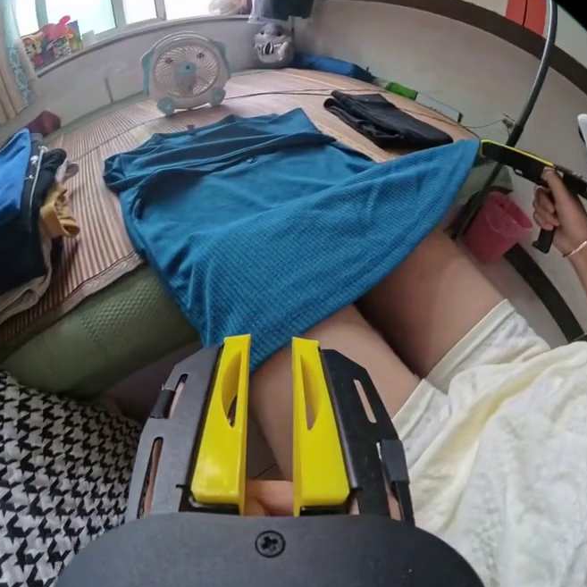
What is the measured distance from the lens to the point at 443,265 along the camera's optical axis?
306 mm

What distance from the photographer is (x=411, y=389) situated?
0.756 feet

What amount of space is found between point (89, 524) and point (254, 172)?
0.655m

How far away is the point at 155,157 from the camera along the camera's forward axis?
48.4 cm

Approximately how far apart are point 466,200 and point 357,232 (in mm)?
822

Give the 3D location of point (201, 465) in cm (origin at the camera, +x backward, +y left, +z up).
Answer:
(-5.7, 2.6, -4.8)

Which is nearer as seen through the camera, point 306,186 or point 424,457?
point 424,457

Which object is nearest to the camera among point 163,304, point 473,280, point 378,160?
point 473,280

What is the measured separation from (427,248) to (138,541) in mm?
373

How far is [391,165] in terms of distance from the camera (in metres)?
0.355

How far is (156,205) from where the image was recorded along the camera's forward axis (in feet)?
1.336

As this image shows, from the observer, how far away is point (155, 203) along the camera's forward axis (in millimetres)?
408

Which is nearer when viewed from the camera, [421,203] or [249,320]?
[249,320]

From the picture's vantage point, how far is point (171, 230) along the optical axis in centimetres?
37.3

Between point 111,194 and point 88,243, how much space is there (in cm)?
14.2

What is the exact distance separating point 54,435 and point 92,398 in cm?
14.9

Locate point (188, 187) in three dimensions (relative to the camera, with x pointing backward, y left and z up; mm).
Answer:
(-442, 193, 210)

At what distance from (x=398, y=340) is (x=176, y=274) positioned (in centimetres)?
31.2

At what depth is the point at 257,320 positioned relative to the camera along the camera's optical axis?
237 mm

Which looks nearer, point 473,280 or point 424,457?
point 424,457

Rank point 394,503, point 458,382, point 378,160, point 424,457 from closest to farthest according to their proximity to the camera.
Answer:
point 394,503 → point 424,457 → point 458,382 → point 378,160

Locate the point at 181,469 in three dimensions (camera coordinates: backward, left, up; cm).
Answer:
(-5.4, 3.2, -4.8)

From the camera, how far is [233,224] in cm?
30.4
